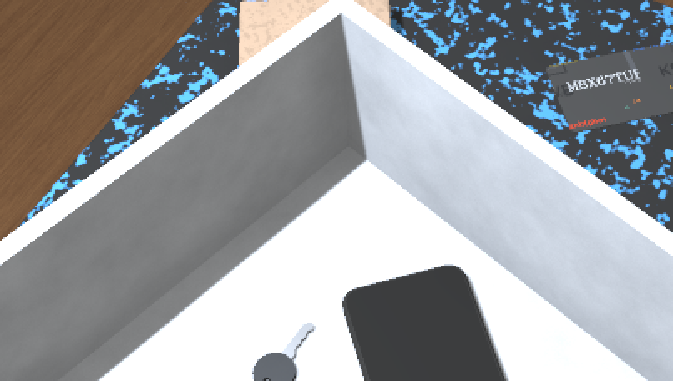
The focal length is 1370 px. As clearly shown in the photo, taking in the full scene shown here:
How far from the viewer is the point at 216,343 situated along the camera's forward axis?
0.745 metres

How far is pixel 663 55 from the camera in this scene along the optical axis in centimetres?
85.1

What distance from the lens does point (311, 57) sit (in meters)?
0.727

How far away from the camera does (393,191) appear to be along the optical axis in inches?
31.38

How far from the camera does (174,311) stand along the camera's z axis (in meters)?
0.757

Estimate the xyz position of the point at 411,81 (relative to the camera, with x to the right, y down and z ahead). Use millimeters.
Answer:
(39, -57, 710)

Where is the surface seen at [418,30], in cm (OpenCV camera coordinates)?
(5.2, -10.2, 87.2)

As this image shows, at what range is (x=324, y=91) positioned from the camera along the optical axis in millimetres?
758

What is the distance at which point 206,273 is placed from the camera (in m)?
0.771

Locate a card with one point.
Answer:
[622, 87]

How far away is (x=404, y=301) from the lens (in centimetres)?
74.5
